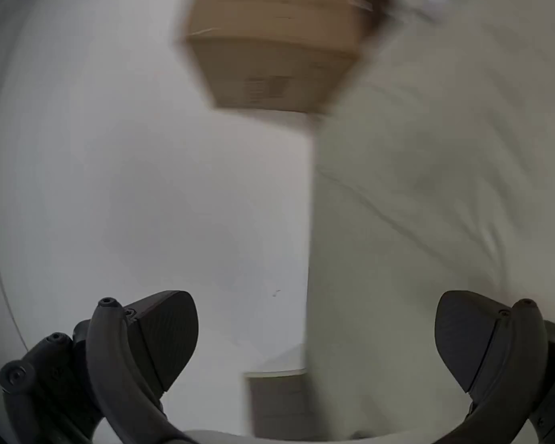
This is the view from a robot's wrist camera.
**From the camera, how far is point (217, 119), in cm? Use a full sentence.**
The depth of point (217, 119) is 99.7 cm.

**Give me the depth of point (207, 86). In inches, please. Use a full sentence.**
Seen from the camera, point (207, 86) lies at a depth of 28.4 in.

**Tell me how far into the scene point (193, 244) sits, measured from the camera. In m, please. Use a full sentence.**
Point (193, 244) appears at a camera distance of 1.078 m.

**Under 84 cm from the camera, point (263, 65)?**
yes

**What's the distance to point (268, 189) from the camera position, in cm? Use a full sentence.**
Relative to the camera, point (268, 189) sits at a depth of 107.8 cm.

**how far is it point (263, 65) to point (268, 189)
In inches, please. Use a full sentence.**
As the crow flies, point (263, 65) to point (268, 189) is 24.0 in.

